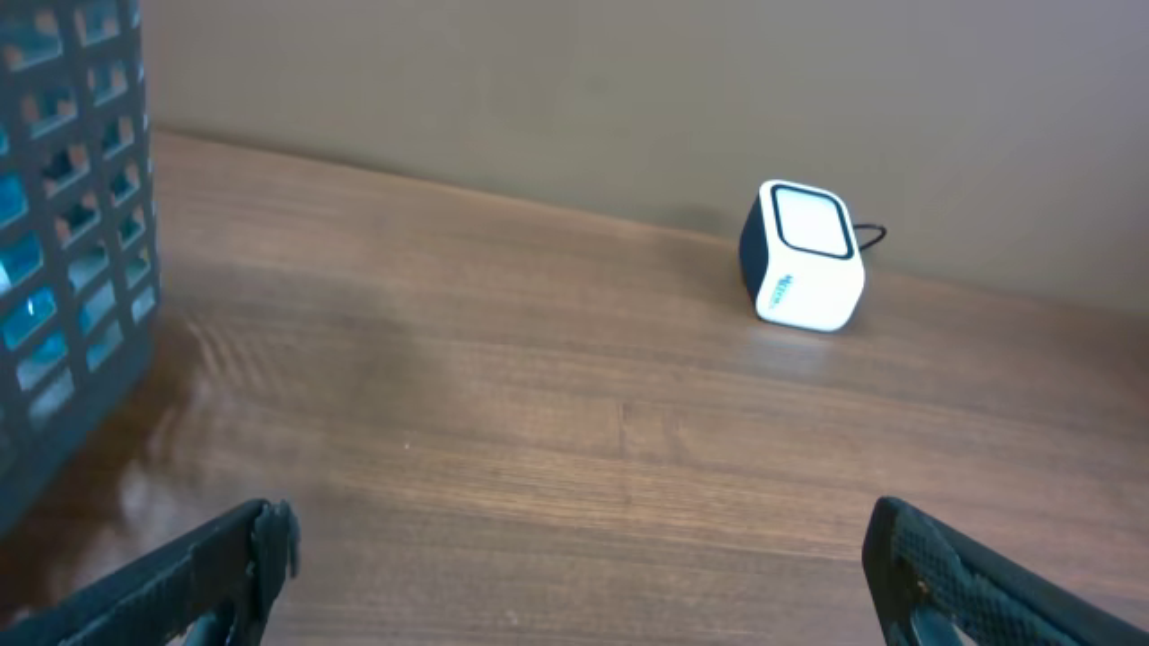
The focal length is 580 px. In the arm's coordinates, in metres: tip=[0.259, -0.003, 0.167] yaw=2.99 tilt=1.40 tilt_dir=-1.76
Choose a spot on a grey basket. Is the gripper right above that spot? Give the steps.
Grey basket: at (78, 209)
Spot straight below the gripper: below the picture
Offset right in the picture ≈ -0.204 m
Offset up in the picture ≈ 0.171 m
Picture right, in the arm's axes = (cos(yaw), sin(yaw)) = (cos(2.99), sin(2.99)) = (-0.989, 0.151)
Picture up, in the arm's axes = (-sin(yaw), cos(yaw)) = (-0.151, -0.989)
Move = offset right × picture right + offset up × picture up = -0.204 × (-0.989, 0.151) + 0.171 × (-0.151, -0.989) = (0.176, -0.200) m
Goal = tip + move = (0.259, -0.003) + (0.176, -0.200) = (0.435, -0.203) m
Distance to move = √(0.176² + (-0.200)²) = 0.266 m
Lined up (within 0.02 m)? 0.266 ≥ 0.02, so no
